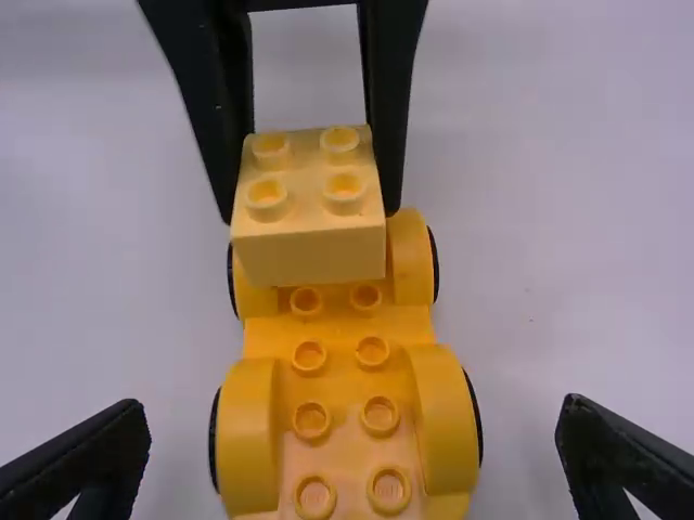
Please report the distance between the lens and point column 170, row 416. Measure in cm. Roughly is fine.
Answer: 12 centimeters
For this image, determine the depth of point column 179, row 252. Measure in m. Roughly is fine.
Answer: 0.16 meters
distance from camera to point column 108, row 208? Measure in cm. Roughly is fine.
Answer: 17 centimeters
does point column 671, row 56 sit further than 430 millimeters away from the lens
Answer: no
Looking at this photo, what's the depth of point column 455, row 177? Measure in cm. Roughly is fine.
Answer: 18 centimeters
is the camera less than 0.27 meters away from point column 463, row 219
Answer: yes
